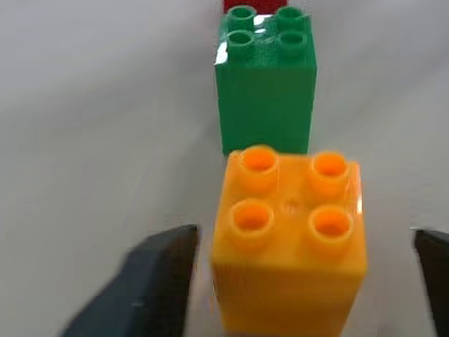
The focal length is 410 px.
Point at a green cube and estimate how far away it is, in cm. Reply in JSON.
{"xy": [266, 68], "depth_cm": 12.8}
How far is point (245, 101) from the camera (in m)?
0.137
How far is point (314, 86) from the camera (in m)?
0.133
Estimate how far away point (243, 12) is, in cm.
14.2
